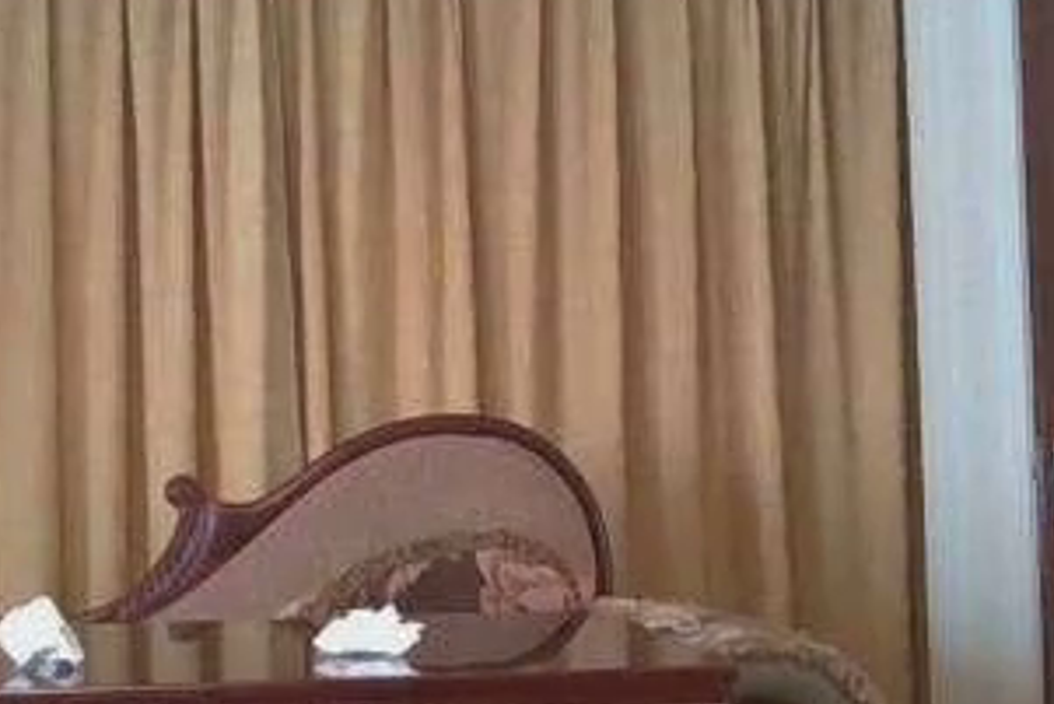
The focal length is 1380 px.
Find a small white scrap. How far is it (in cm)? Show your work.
Location: (400, 642)
Opposite edges: (320, 632), (421, 632)
Size in pixels = 421 − 320 = 101 px
Physical size ≈ 8.5 cm
Depth = focal length × physical size ÷ size in pixels = 1380 × 8.5 ÷ 101 = 116.1 cm
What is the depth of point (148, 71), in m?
3.131
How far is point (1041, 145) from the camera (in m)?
2.369
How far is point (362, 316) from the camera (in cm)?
319.9
